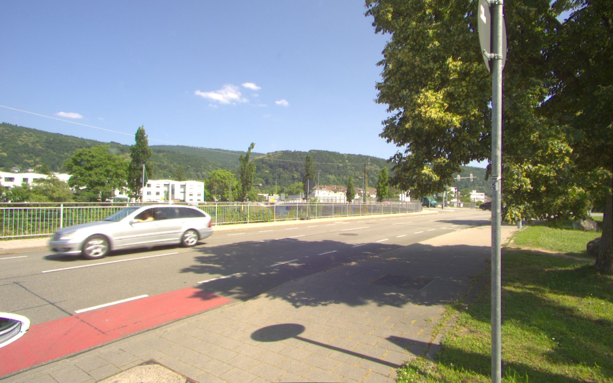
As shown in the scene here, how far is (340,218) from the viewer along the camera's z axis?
26.9 meters

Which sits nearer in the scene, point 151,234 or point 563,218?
point 563,218

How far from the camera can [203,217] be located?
10772 mm

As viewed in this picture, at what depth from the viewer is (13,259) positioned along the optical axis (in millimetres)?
8183

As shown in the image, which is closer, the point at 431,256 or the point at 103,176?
the point at 431,256

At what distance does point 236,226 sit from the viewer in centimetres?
1790

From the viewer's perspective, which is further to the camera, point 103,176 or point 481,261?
point 103,176

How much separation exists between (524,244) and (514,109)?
756 cm

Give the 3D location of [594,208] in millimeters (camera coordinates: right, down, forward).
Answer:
(2916, 111, 3182)

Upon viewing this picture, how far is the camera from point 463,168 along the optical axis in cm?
374

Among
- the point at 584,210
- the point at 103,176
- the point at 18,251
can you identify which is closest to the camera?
the point at 584,210

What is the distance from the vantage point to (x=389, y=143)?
4301 mm

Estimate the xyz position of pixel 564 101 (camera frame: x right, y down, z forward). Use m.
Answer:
(4.36, -1.56, 5.30)

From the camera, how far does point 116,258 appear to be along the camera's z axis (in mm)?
8063

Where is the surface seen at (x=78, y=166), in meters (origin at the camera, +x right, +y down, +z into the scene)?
(-57.08, -7.34, 78.18)

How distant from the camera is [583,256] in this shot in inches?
326

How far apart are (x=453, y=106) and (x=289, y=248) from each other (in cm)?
720

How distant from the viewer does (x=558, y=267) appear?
6265mm

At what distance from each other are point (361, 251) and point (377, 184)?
29738 mm

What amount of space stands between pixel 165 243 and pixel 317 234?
6670 mm

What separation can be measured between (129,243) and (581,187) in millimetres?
9722

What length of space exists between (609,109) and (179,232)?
33.7 ft

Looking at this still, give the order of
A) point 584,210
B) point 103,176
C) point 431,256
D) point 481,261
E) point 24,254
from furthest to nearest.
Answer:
point 103,176 → point 24,254 → point 431,256 → point 481,261 → point 584,210
